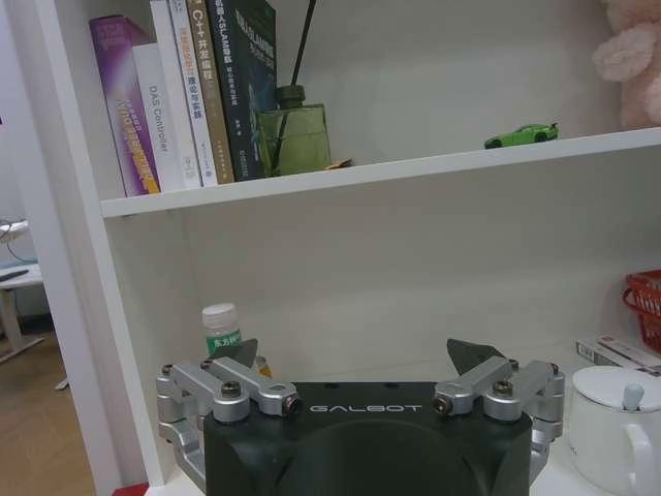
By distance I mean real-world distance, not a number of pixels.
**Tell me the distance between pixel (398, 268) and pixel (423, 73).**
314 mm

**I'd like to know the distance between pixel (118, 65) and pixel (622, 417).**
638 mm

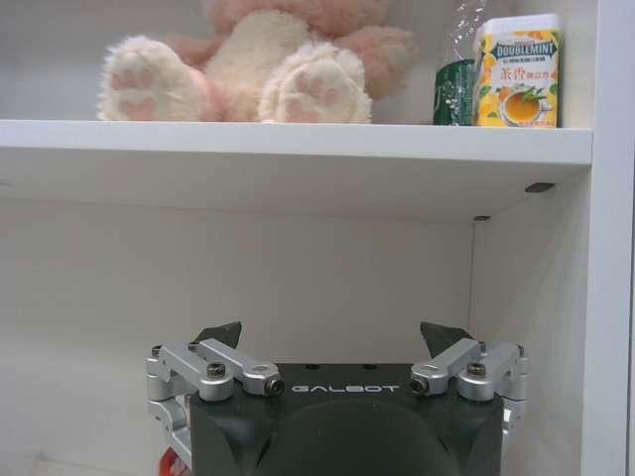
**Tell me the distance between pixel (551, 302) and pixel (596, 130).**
95 mm

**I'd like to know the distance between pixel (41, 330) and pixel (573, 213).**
586 mm

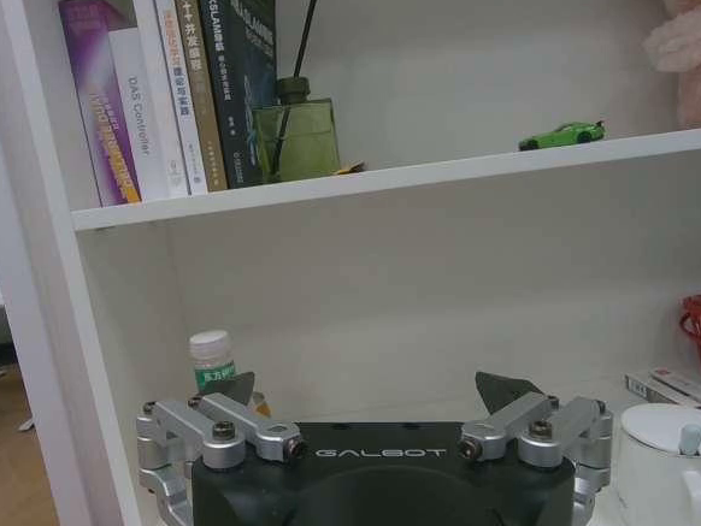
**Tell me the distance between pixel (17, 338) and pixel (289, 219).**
442 mm

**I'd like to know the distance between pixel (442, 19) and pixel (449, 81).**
79 mm

